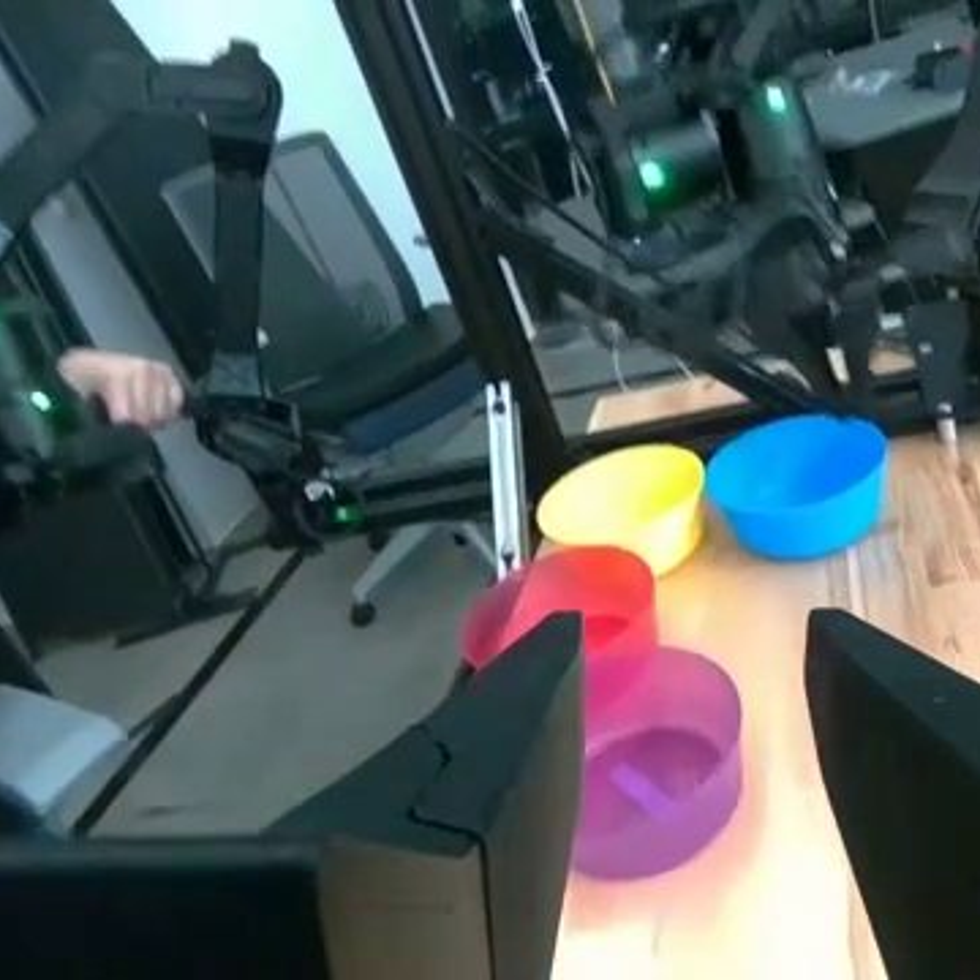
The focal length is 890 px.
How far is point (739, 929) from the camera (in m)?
0.365
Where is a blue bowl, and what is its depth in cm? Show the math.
Position in the image: (798, 475)
Edges: (706, 487), (883, 487)
Apparent size = 883 - 706 = 177 px
Real size ≈ 11.5 cm
Depth = focal length · real size / apparent size = 890 · 11.5 / 177 = 57.8 cm
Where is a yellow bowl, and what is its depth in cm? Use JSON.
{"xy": [627, 502], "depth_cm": 65.1}
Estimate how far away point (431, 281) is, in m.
2.609
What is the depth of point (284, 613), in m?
2.650
